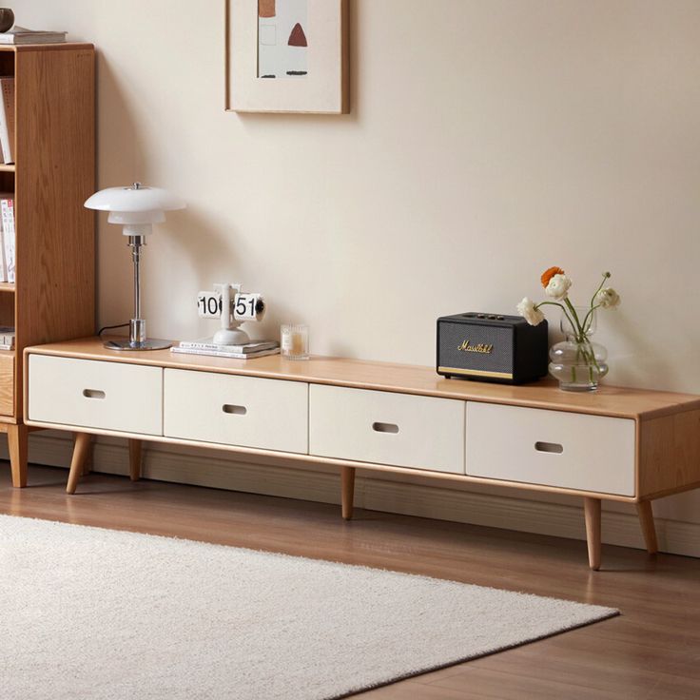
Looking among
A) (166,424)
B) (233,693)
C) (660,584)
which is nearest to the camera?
(233,693)

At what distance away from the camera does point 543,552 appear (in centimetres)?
558

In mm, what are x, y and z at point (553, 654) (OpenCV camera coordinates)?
(436, 655, 4384)

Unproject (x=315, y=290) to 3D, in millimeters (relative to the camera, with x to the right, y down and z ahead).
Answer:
(-107, -184, 6321)

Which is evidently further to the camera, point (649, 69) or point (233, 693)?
point (649, 69)

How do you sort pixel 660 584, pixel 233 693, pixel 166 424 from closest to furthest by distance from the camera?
pixel 233 693 < pixel 660 584 < pixel 166 424

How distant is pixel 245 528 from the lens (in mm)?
5918

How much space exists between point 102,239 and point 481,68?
5.56ft

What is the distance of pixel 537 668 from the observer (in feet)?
14.0

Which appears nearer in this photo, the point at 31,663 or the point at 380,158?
the point at 31,663

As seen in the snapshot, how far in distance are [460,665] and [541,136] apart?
188 centimetres

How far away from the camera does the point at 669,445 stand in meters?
5.21

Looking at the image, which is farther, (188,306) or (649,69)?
(188,306)

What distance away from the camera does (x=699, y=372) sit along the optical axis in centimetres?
542

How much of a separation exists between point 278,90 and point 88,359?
1.01 metres

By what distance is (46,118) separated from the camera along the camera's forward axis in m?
6.50

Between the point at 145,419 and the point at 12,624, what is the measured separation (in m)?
1.67

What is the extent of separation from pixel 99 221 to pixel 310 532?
1574 mm

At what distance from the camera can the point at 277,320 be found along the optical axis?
645 centimetres

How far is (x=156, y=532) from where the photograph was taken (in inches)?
229

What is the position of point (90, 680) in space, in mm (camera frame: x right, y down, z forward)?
(-518, 661, 4083)

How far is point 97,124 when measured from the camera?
6.81 metres

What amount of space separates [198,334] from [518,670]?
8.77 ft
